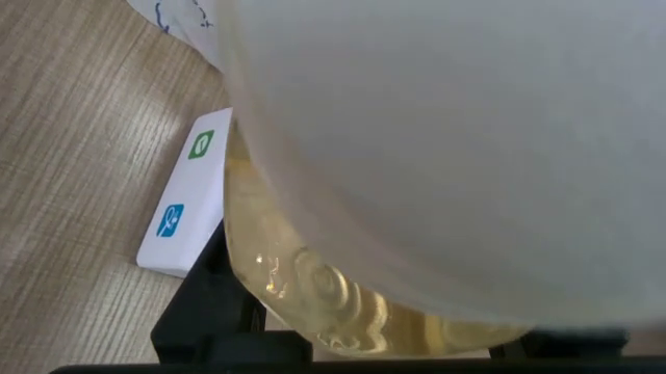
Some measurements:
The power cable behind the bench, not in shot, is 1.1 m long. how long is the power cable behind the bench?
The power cable is 1.1 m long.

The wooden counter at (72, 156) to point (181, 323), how far? Answer in a sentence.
The estimated distance from point (181, 323) to the wooden counter at (72, 156) is 14.3 centimetres.

How far from the camera would you say the wooden counter at (72, 156) is? Answer in a sentence.
As far as I can tell, the wooden counter at (72, 156) is 16.7 centimetres from the camera.

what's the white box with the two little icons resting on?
It's on a wood-grain surface.

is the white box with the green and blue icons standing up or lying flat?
It's lying flat on the wood-look surface.

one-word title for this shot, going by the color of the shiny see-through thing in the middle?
Amber

